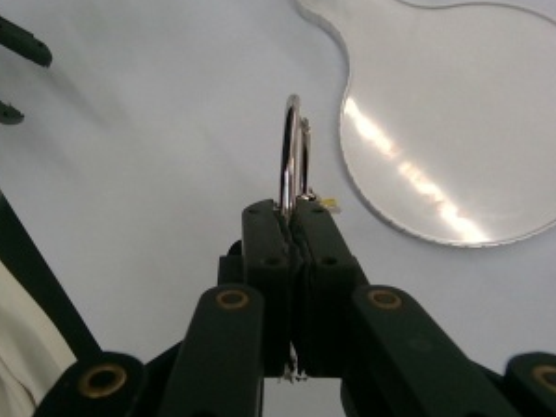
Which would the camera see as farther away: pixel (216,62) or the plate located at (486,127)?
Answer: pixel (216,62)
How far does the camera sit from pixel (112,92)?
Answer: 345 millimeters
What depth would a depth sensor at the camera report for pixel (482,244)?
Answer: 274 millimeters
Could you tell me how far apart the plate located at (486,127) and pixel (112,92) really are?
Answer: 295 millimeters
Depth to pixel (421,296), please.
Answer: 287 millimeters
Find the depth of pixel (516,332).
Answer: 276 millimeters
